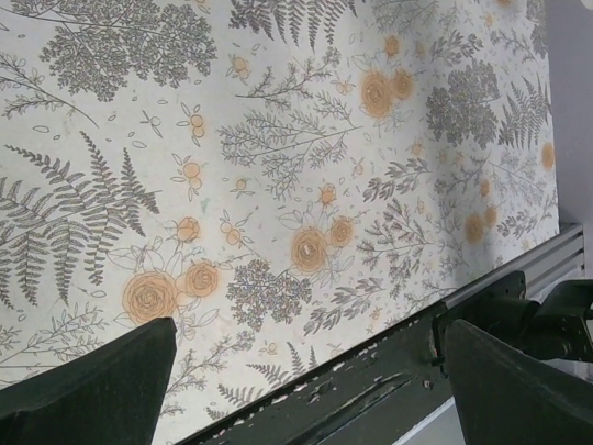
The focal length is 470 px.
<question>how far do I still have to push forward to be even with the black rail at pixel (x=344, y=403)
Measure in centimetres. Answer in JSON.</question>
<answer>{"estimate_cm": 11.4}</answer>
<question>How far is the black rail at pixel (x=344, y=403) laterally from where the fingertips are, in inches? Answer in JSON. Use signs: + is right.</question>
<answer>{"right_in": 1.1}</answer>
